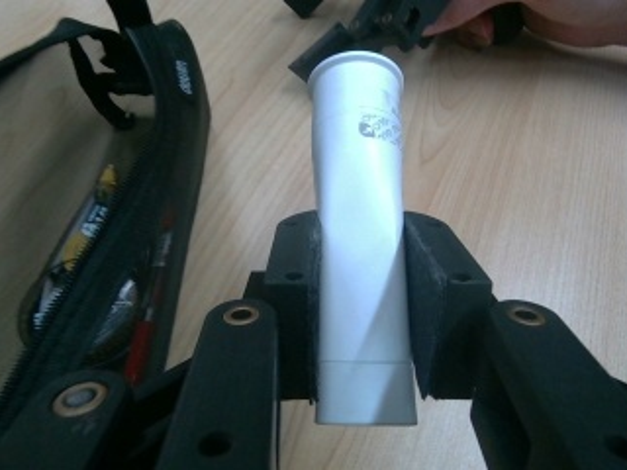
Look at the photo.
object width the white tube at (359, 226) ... 1.9 cm
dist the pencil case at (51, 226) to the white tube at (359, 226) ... 17.8 cm
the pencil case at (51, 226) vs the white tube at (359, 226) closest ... The white tube
